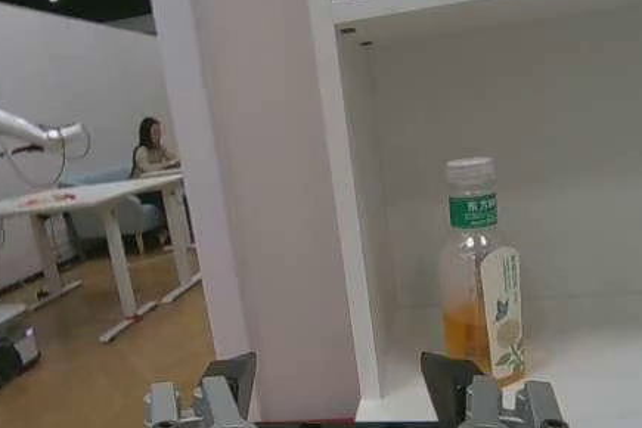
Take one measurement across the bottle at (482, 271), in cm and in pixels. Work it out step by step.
Real size ≈ 6.6 cm
Opposite edges: (440, 274), (518, 269)
Apparent size = √((518 − 440)² + (274 − 269)²) = 78 px
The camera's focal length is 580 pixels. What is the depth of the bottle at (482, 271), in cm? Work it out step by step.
Depth = focal length × real size / apparent size = 580 × 6.6 / 78 = 49.1 cm
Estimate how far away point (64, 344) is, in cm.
309.4
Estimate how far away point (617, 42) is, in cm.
63.3
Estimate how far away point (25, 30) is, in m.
4.64
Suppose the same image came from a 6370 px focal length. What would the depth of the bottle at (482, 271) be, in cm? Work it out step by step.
Depth = focal length × real size / apparent size = 6370 × 6.6 / 78 = 539.0 cm
